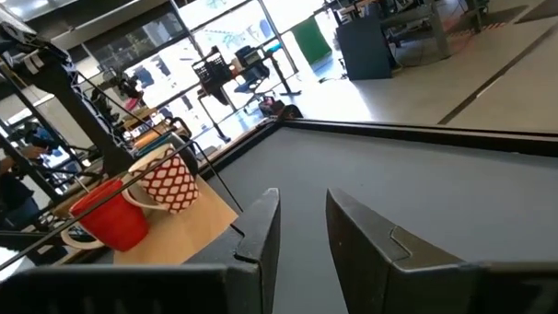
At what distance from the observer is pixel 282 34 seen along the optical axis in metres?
4.083

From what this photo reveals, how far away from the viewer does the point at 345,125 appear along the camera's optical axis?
1.906 ft

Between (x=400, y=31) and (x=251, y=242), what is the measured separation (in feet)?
11.954

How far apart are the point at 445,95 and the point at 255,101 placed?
7.210 feet

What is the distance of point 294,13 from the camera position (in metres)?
4.105

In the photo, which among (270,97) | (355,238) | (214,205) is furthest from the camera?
(270,97)

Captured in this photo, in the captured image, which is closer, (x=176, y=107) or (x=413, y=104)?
(x=413, y=104)

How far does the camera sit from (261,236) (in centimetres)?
6.9

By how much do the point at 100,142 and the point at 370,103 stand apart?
249.8 cm

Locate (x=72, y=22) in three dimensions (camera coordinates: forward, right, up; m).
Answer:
(3.454, -2.406, 1.565)

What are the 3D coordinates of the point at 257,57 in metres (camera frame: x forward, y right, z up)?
(3.833, -0.277, 1.276)

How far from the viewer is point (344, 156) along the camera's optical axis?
0.515 meters

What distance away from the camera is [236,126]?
3.558 metres

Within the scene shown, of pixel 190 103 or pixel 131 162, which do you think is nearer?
pixel 131 162

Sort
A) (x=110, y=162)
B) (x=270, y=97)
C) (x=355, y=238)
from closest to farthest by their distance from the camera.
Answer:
(x=355, y=238), (x=110, y=162), (x=270, y=97)

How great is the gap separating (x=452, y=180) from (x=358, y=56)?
323.8 cm

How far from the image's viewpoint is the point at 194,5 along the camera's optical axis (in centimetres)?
384.8

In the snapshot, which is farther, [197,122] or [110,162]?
[197,122]

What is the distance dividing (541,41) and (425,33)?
3.301 feet

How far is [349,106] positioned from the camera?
9.679 feet

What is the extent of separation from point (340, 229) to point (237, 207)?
471 mm

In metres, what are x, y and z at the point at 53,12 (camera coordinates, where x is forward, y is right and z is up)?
(3.382, -2.566, 1.647)

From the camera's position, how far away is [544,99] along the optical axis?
65.10 inches
